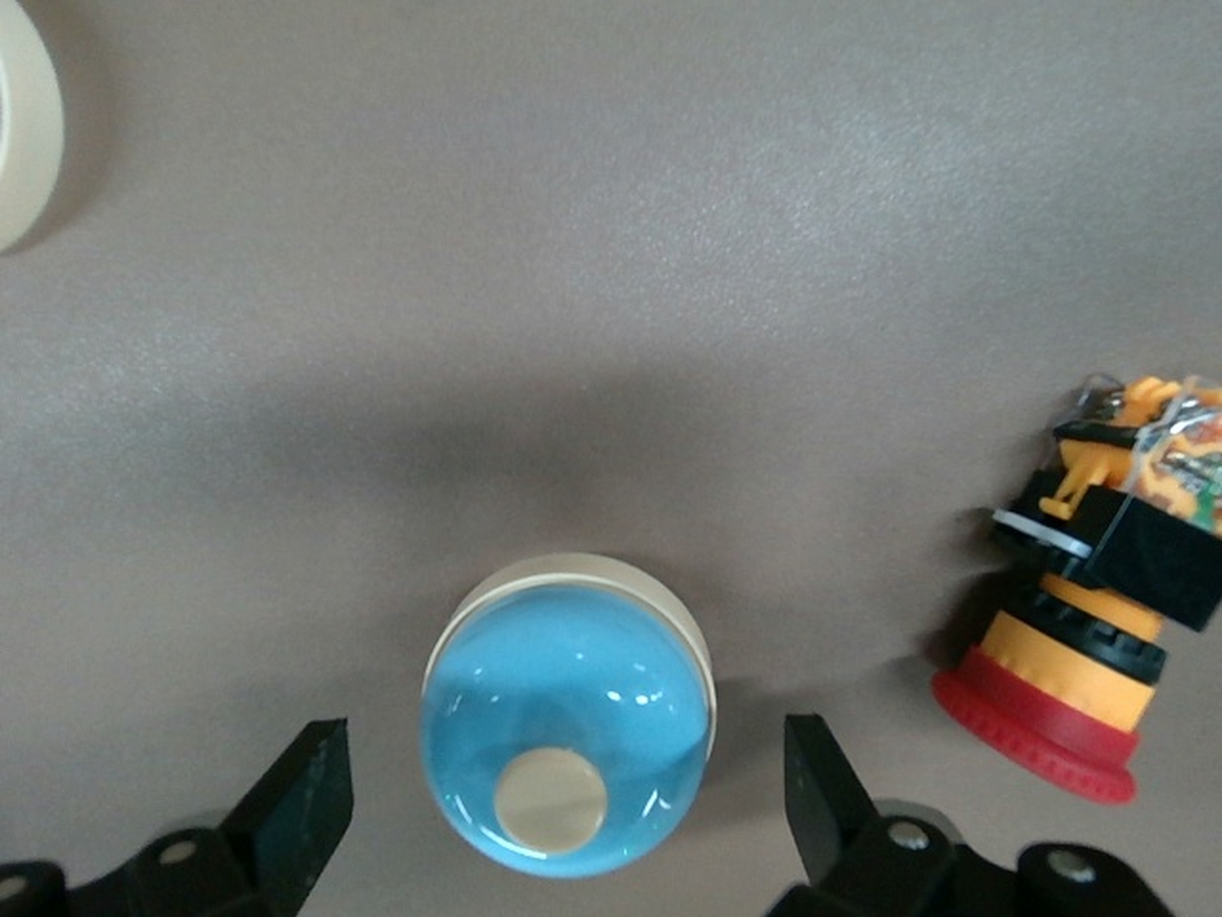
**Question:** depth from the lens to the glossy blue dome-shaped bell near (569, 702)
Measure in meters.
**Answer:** 0.128 meters.

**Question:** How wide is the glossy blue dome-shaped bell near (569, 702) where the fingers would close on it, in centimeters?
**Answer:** 5.5 centimeters.

